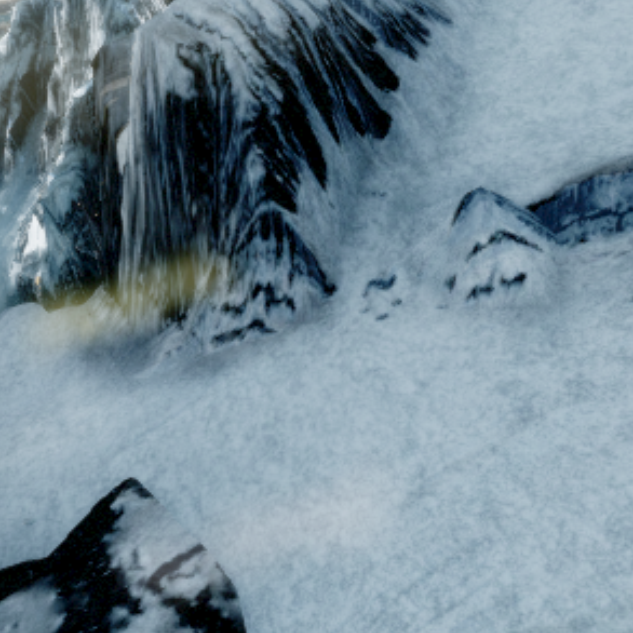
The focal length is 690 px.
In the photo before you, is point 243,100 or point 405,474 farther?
point 243,100

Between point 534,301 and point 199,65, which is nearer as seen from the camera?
point 534,301

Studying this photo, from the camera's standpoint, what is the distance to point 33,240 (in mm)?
7602

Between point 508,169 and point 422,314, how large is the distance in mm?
1491

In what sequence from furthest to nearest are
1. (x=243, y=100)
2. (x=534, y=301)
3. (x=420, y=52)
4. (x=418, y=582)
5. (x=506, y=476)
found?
1. (x=420, y=52)
2. (x=243, y=100)
3. (x=534, y=301)
4. (x=506, y=476)
5. (x=418, y=582)

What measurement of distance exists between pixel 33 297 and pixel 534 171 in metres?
5.35

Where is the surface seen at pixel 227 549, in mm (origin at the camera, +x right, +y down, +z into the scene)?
(-509, 1335, 3792)

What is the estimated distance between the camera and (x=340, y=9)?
21.3 ft

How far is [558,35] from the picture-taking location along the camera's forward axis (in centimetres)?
674

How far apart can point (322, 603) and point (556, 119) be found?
4.16m

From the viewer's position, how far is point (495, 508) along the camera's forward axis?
3.53m

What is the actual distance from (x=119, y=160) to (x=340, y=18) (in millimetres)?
2256

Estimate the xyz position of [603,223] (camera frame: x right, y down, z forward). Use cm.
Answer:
(172, -53, 486)

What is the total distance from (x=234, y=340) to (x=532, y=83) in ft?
10.7

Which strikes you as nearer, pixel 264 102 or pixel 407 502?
pixel 407 502

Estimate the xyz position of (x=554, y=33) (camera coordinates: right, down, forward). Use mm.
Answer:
(1927, -2356, 6789)

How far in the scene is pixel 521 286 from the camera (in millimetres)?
4689

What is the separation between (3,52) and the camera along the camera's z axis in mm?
9945

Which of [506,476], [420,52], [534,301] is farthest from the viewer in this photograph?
[420,52]

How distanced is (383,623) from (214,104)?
4109 millimetres

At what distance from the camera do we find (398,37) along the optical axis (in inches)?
262

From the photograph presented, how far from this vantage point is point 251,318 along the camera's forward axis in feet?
17.5

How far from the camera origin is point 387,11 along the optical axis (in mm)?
6773
